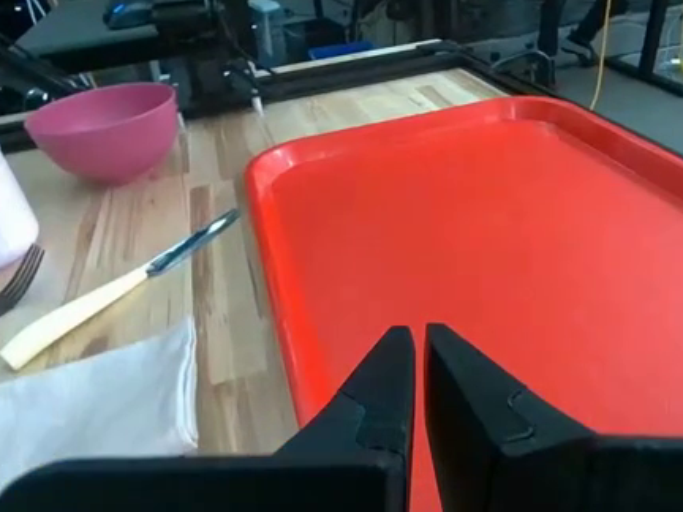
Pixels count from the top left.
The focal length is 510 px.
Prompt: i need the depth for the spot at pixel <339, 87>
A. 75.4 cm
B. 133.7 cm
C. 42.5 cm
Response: A.

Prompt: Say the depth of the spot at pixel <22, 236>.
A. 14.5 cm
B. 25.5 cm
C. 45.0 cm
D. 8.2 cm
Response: C.

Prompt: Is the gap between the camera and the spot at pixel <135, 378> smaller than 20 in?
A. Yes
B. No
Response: A.

